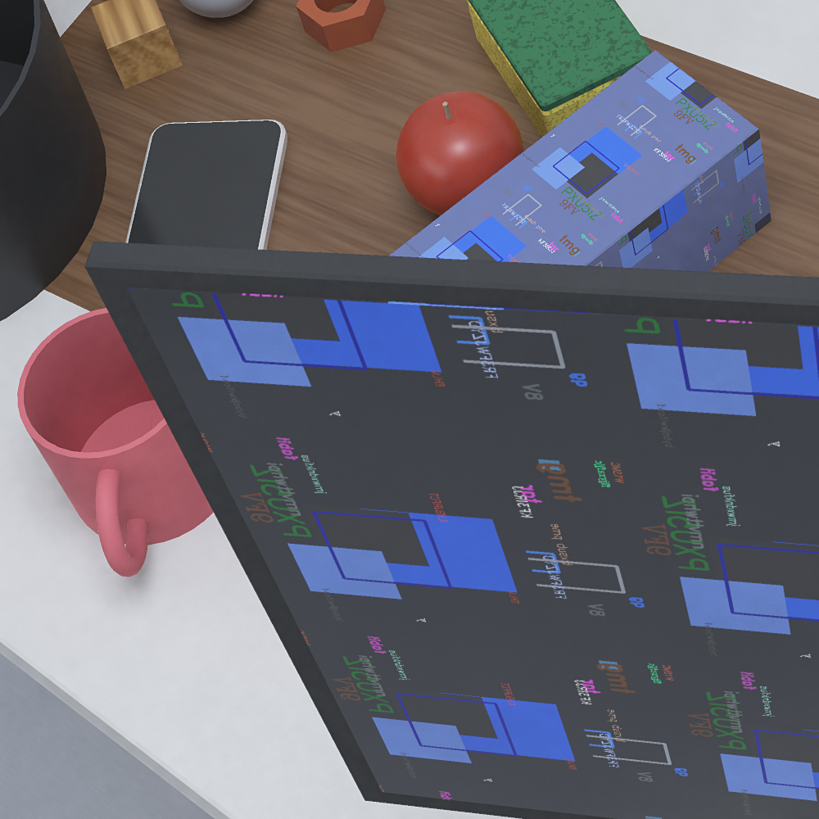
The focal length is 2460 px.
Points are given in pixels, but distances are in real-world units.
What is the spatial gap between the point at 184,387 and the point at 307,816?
43.4cm

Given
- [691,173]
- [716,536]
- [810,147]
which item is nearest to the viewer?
[716,536]

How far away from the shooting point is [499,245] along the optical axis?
1.11 m

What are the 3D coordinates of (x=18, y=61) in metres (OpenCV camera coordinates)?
(-0.210, -0.187, 1.321)

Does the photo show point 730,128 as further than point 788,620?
Yes

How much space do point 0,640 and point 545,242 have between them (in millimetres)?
310

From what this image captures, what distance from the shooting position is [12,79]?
4.327ft

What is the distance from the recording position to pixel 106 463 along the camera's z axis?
1.08 m

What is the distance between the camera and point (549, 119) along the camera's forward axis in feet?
3.93

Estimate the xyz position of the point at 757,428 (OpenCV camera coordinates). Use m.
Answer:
(0.087, 0.005, 0.615)

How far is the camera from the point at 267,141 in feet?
4.11

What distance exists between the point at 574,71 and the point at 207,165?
0.20 m

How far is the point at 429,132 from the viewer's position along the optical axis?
3.843 feet

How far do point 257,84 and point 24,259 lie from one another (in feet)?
0.53

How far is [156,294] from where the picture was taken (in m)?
0.62

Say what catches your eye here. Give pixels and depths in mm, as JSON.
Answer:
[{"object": "block", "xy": [136, 39], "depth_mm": 1279}, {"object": "mug", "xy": [103, 413], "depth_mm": 1177}]

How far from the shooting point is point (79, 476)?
3.599ft

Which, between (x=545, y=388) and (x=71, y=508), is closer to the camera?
(x=545, y=388)
